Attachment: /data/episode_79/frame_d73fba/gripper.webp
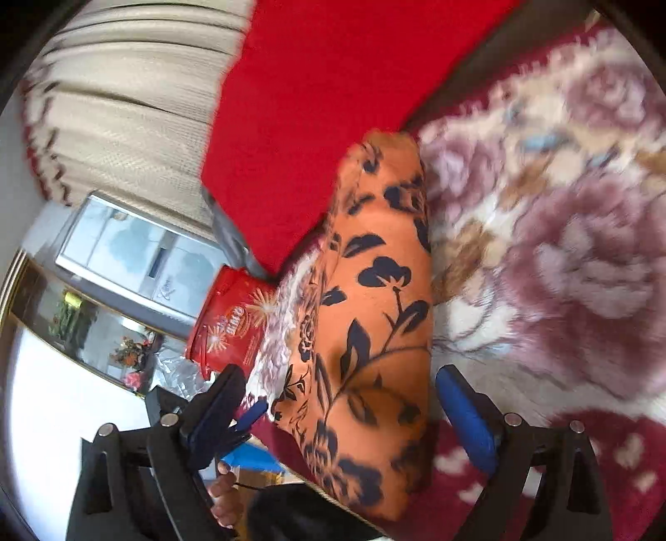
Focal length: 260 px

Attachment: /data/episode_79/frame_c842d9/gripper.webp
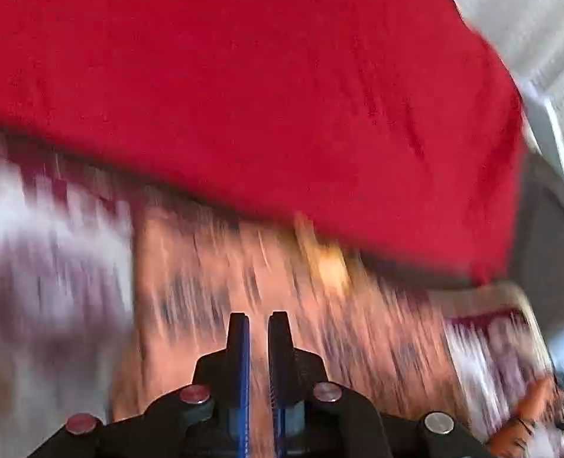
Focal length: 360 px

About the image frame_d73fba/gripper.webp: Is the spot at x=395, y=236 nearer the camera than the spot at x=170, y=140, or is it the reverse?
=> spot at x=395, y=236
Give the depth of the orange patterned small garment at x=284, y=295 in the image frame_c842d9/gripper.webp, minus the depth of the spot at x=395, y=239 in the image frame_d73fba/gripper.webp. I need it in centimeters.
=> 20.2
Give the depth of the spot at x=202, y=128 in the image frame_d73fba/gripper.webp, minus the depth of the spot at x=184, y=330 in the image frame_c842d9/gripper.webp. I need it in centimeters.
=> 49.0
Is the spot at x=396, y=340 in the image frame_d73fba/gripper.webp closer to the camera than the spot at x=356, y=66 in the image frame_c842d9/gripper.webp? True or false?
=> True.
